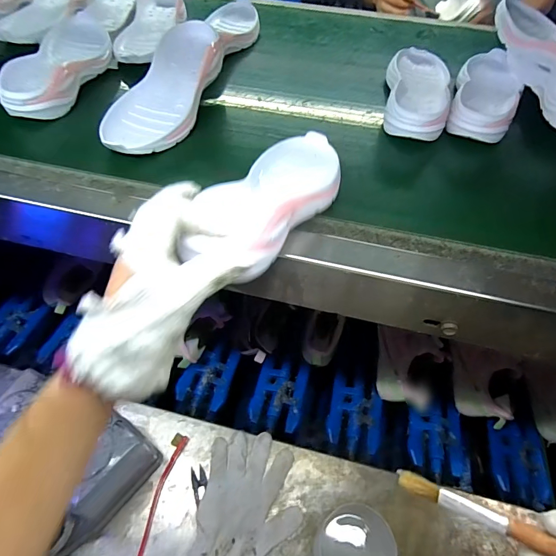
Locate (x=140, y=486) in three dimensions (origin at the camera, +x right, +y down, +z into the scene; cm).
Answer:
(-20.7, 31.5, 56.8)

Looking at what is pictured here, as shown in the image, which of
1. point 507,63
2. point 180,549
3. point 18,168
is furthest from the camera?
point 507,63

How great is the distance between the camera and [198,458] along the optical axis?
0.59 metres

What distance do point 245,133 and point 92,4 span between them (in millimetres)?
475

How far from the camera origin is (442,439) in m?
0.66

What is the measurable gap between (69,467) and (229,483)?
377 mm

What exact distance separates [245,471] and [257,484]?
0.03 meters

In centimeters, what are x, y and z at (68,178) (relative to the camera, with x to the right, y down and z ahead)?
(-23.0, -11.0, 41.3)

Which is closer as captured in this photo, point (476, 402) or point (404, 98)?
point (404, 98)

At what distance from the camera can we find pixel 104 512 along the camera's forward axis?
1.743 feet

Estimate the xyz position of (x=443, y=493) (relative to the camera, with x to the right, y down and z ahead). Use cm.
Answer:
(11.0, 14.3, 24.9)

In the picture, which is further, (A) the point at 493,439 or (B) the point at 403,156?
(A) the point at 493,439

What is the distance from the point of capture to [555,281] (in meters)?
0.34

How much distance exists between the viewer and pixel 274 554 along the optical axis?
1.715 feet

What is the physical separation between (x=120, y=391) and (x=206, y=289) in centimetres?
8.1

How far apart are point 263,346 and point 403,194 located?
0.38 meters

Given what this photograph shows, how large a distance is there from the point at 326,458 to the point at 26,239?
0.52m

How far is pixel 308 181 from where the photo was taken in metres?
0.39

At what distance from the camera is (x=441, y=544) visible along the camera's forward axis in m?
0.54

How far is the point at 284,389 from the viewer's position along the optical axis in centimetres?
70.3

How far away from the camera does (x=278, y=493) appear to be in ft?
1.86

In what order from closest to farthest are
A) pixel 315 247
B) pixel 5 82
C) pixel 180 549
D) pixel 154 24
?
pixel 315 247
pixel 5 82
pixel 180 549
pixel 154 24

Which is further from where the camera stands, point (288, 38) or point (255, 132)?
point (288, 38)
